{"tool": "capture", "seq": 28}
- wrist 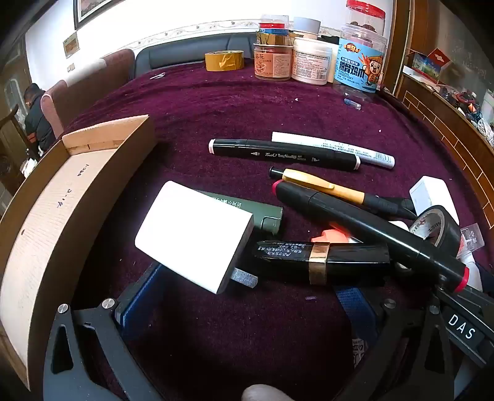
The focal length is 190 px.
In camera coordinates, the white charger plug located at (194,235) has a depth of 8.9 cm.
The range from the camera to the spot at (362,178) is 15.8 cm.
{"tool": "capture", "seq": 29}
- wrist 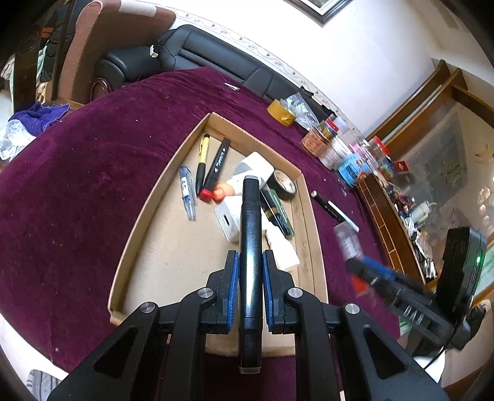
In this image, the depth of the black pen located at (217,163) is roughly 23.5 cm.
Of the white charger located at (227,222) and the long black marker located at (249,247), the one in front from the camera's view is the long black marker.
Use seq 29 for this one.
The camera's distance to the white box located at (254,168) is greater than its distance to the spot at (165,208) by 8.4 cm.
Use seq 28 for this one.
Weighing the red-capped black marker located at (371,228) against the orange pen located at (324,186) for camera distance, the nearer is the red-capped black marker.
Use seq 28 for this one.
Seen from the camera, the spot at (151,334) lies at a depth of 8.5 cm.
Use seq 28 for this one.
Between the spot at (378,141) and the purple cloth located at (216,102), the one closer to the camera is the spot at (378,141).
